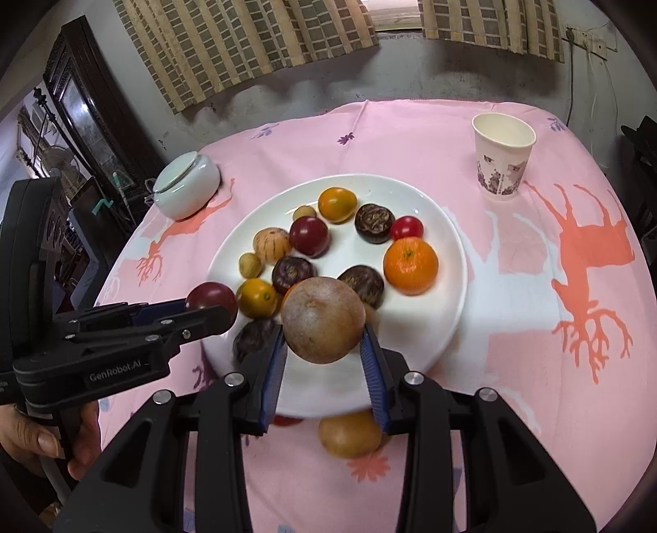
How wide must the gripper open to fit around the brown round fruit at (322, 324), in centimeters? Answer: 3.8
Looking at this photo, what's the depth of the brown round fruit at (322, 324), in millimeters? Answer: 104
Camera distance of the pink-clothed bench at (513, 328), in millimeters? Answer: 162
